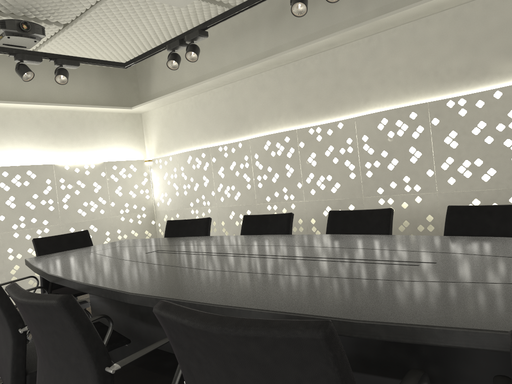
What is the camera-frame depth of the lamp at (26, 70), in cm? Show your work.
Edges: (14, 60), (42, 60)
Physical span across the view ≈ 20.0 cm
Apparent span = 42 − 14 = 28 px
Focal length ≈ 440 px
Distance = focal length × physical span ÷ apparent span = 440 × 20.0 ÷ 28 = 314.3 cm
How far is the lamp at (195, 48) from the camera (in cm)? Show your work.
Edges: (203, 30), (189, 61)
Physical span across the view ≈ 24.4 cm
Apparent span = √((203 − 189)² + (61 − 30)²) = 34 px
Distance = focal length × physical span ÷ apparent span = 440 × 24.4 ÷ 34 = 315.8 cm
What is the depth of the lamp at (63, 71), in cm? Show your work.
Edges: (63, 59), (63, 84)
Physical span across the view ≈ 19.8 cm
Apparent span = 84 − 59 = 25 px
Distance = focal length × physical span ÷ apparent span = 440 × 19.8 ÷ 25 = 348.5 cm
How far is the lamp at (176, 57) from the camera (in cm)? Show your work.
Edges: (182, 38), (171, 69)
Physical span across the view ≈ 24.5 cm
Apparent span = √((182 − 171)² + (69 − 38)²) = 33 px
Distance = focal length × physical span ÷ apparent span = 440 × 24.5 ÷ 33 = 326.7 cm
